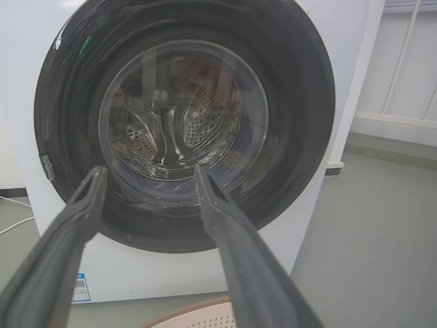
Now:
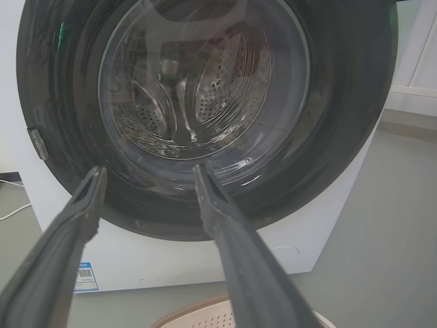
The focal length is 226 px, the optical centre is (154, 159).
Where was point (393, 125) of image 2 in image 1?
[369, 150]
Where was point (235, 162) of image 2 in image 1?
hidden
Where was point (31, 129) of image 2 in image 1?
[42, 154]
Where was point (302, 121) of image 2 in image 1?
[265, 151]
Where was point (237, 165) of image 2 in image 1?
hidden
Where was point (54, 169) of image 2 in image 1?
[59, 188]
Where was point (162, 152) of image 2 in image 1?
[152, 173]
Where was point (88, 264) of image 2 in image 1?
[82, 275]
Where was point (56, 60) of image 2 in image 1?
[66, 101]
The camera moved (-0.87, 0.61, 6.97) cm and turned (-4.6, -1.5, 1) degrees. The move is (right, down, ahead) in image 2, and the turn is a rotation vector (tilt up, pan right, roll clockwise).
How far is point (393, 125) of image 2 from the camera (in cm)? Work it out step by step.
Same point in image 1: (369, 150)
Lens distortion: too large to triangulate
Depth by eye ≈ 120.1 cm
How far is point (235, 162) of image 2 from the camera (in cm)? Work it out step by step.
Same point in image 1: hidden, so can't triangulate
Depth by eye ≈ 41.2 cm
